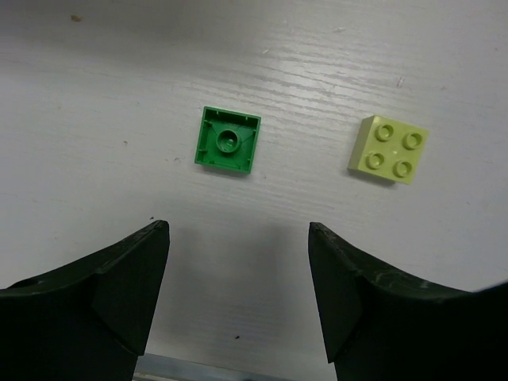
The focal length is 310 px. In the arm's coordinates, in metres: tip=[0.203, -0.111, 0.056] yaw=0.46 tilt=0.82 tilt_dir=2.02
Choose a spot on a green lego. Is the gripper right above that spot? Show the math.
Green lego: at (228, 135)
Going straight down, the gripper lands at: (238, 214)
Error right in the picture ≈ -0.006 m
Error up in the picture ≈ 0.049 m
Picture right, in the arm's axes = (cos(yaw), sin(yaw)) = (cos(0.46), sin(0.46)) = (0.896, 0.444)
Picture up, in the arm's axes = (-sin(yaw), cos(yaw)) = (-0.444, 0.896)
Move = error right * picture right + error up * picture up = -0.006 * (0.896, 0.444) + 0.049 * (-0.444, 0.896) = (-0.027, 0.041) m
Goal = tip + move = (0.203, -0.111) + (-0.027, 0.041) = (0.176, -0.070) m
Length of the move = sqrt((-0.027)^2 + 0.041^2) = 0.049 m
Lined up (within 0.02 m)? 0.049 >= 0.02, so no
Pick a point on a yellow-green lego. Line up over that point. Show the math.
Yellow-green lego: at (389, 146)
Going straight down, the gripper lands at: (238, 214)
Error right in the picture ≈ 0.084 m
Error up in the picture ≈ 0.042 m
Picture right, in the arm's axes = (cos(yaw), sin(yaw)) = (cos(0.46), sin(0.46)) = (0.896, 0.444)
Picture up, in the arm's axes = (-sin(yaw), cos(yaw)) = (-0.444, 0.896)
Move = error right * picture right + error up * picture up = 0.084 * (0.896, 0.444) + 0.042 * (-0.444, 0.896) = (0.057, 0.075) m
Goal = tip + move = (0.203, -0.111) + (0.057, 0.075) = (0.260, -0.036) m
Length of the move = sqrt(0.057^2 + 0.075^2) = 0.094 m
Lined up already (within 0.02 m)? 0.094 >= 0.02, so no
